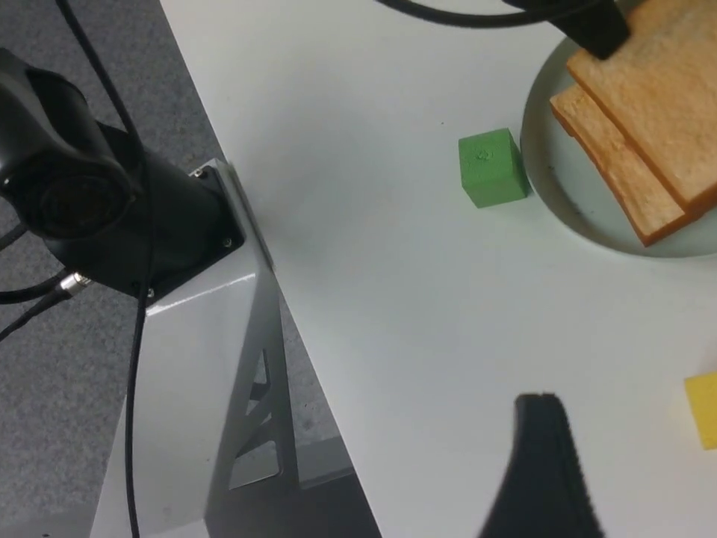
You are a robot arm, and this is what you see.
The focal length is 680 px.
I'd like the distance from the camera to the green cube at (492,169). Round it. 42 cm
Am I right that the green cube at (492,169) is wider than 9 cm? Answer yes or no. no
